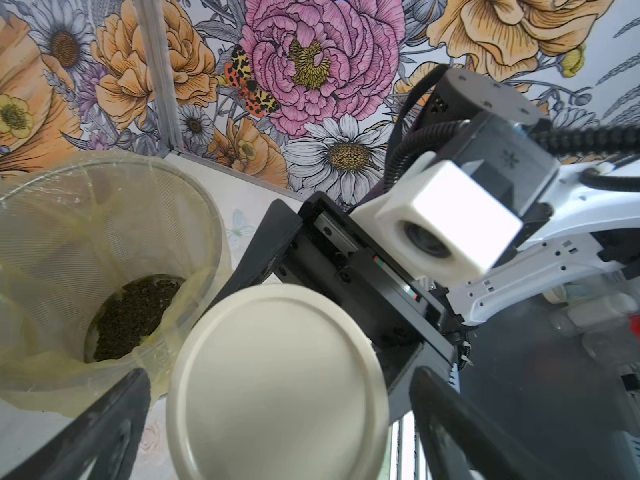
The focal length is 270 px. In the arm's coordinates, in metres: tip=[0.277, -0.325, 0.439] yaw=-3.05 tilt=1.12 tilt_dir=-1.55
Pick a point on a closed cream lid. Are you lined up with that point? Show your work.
Closed cream lid: pixel (277, 382)
Spot straight below the gripper: (284, 384)
Offset right in the picture ≈ -0.002 m
Offset up in the picture ≈ 0.000 m
Picture right, in the arm's axes = (cos(yaw), sin(yaw)) = (cos(-3.05), sin(-3.05)) = (-0.996, -0.091)
Picture up, in the arm's axes = (-sin(yaw), cos(yaw)) = (0.091, -0.996)
Move = offset right × picture right + offset up × picture up = -0.002 × (-0.996, -0.091) + 0.000 × (0.091, -0.996) = (0.002, 0.000) m
New position = tip + move = (0.277, -0.325) + (0.002, 0.000) = (0.279, -0.325) m
Length of the move = √(0.002² + 0.000²) = 0.002 m
Lined up (within 0.02 m)? 0.002 < 0.02, so yes
